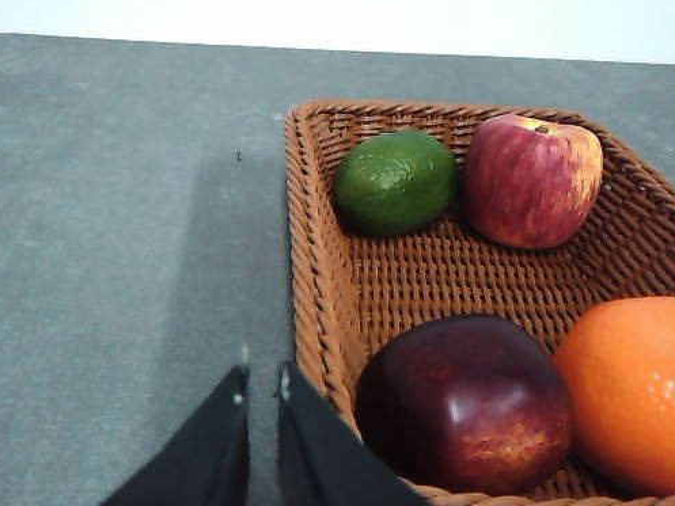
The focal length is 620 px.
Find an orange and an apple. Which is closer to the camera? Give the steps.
Orange: at (633, 390), depth ≈ 20.1 cm
Apple: at (531, 178), depth ≈ 31.8 cm
Depths: 20.1 < 31.8
Closer: orange
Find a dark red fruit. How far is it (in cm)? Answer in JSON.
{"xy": [469, 404], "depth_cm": 18.8}
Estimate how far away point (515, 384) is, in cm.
19.1
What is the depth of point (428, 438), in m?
0.190
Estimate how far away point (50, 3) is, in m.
0.687
